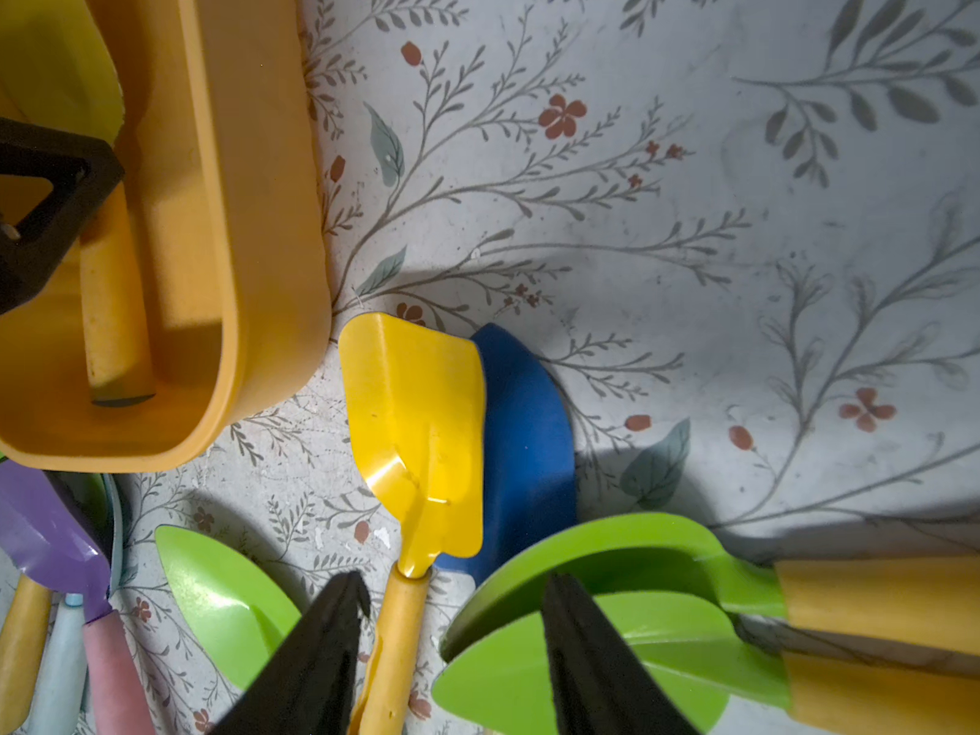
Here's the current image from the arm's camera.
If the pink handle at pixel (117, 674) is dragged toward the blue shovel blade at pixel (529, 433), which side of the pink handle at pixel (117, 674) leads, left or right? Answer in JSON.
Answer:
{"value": "right"}
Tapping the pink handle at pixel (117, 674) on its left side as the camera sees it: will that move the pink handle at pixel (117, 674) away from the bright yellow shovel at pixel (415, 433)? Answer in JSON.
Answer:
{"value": "no"}
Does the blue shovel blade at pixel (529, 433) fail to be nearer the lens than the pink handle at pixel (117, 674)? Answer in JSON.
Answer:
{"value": "no"}
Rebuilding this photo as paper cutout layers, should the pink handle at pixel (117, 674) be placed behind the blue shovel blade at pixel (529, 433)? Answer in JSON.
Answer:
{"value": "yes"}
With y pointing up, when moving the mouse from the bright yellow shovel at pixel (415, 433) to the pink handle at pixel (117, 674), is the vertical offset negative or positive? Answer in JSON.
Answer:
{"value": "negative"}
